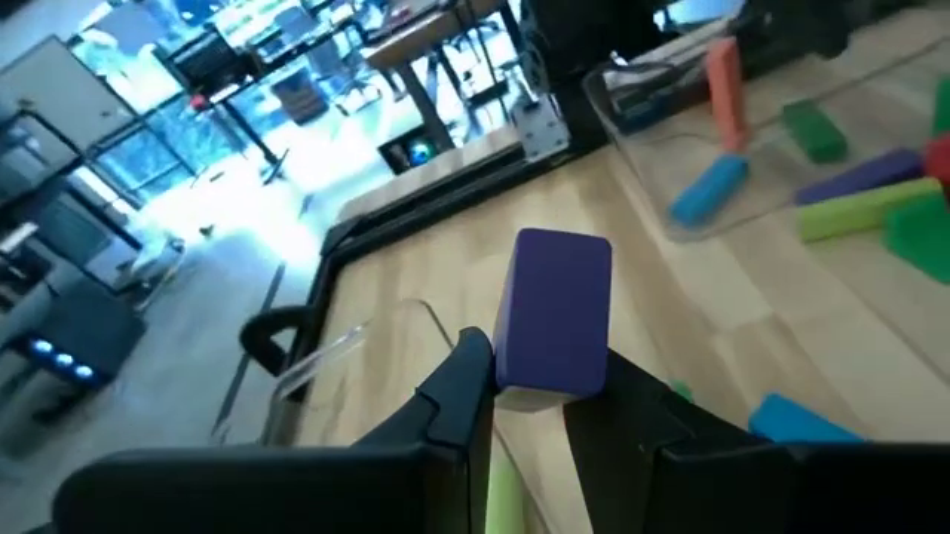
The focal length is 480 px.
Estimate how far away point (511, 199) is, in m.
0.559
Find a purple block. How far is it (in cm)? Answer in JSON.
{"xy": [895, 168], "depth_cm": 32.7}
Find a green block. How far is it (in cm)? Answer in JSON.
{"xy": [817, 134], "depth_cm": 38.9}
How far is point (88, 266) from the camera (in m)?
3.566
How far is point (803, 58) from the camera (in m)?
0.492
